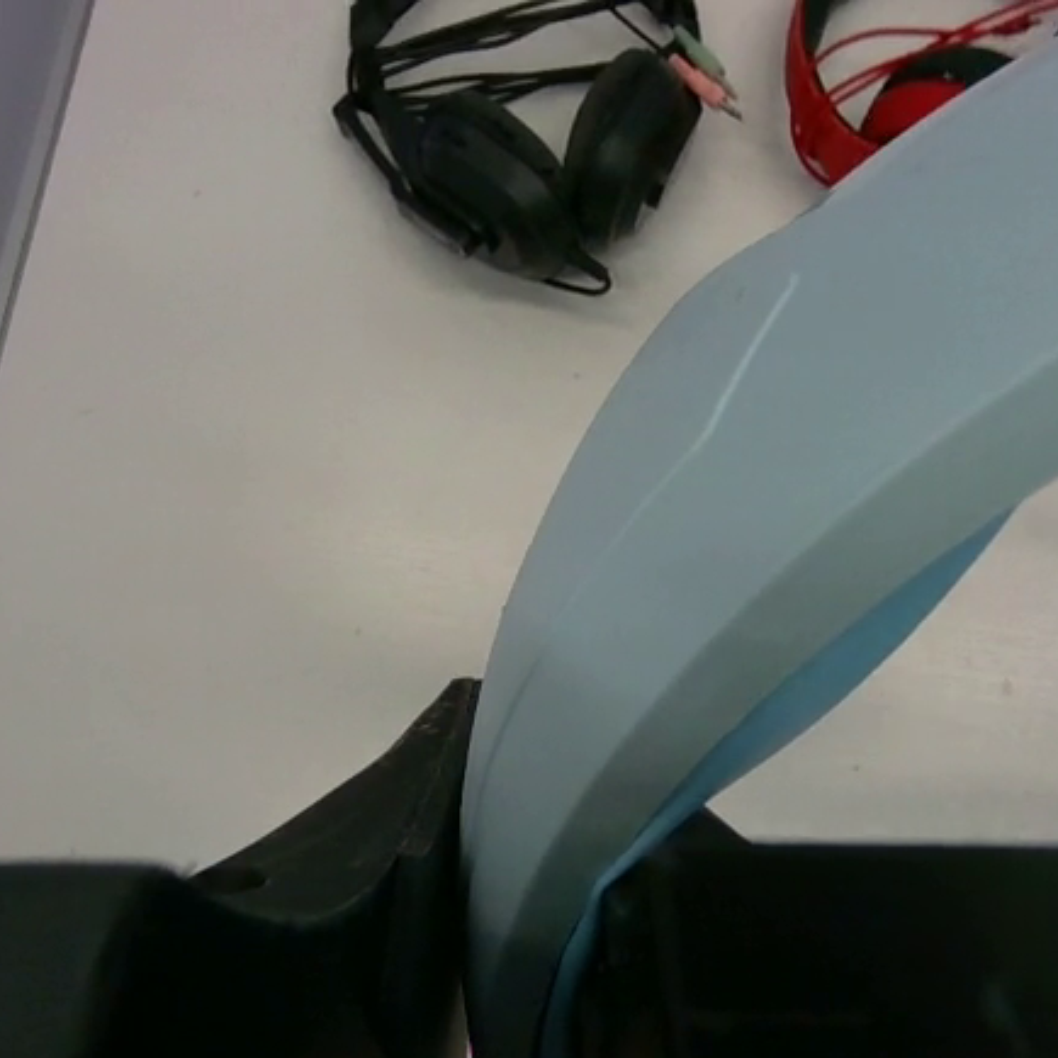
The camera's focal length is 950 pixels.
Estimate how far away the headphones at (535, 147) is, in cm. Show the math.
True size ≈ 14.9 cm
Edges: (361, 147), (684, 147)
Size in the image = 684 - 361 = 323 px
Distance = focal length * true size / size in the image = 950 * 14.9 / 323 = 43.8 cm
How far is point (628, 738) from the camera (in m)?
0.076
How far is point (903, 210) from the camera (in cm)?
7.5
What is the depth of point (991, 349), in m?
0.062
